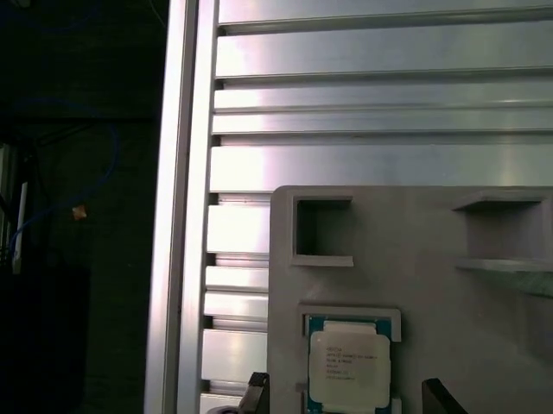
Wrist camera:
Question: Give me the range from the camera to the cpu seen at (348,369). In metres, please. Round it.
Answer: 0.18

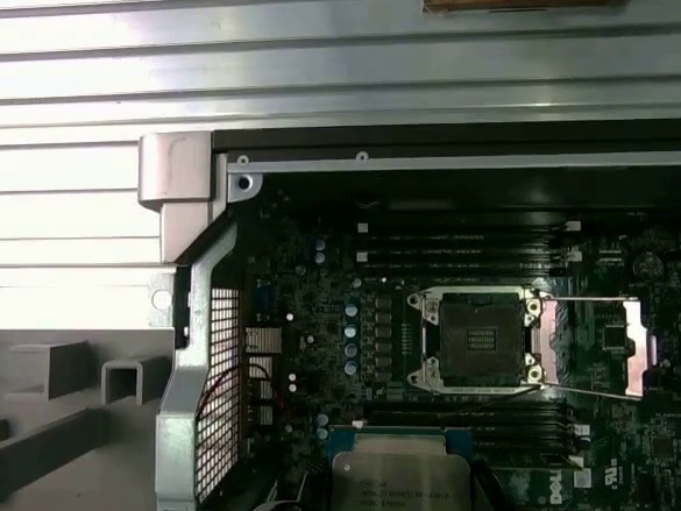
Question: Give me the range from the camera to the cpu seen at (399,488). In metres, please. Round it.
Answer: 0.13

